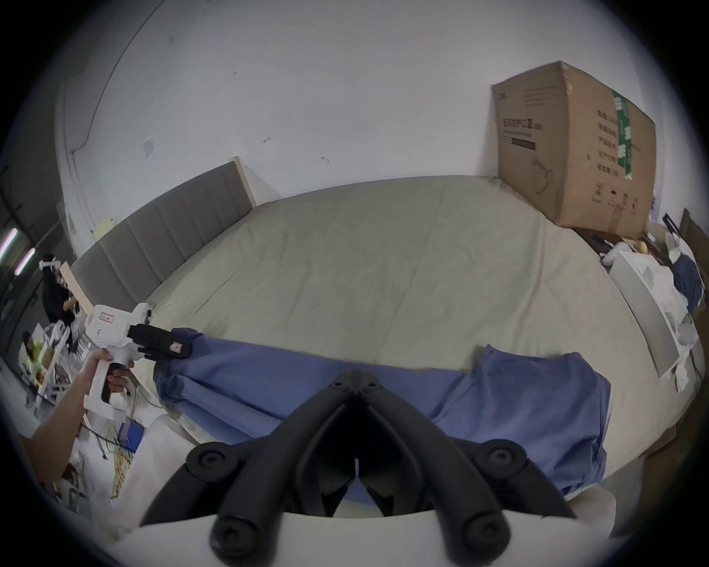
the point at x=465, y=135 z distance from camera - 30.2 inches.
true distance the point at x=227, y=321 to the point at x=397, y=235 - 17.0 inches.
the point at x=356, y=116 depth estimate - 32.9 inches.
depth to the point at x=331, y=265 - 17.8 inches.
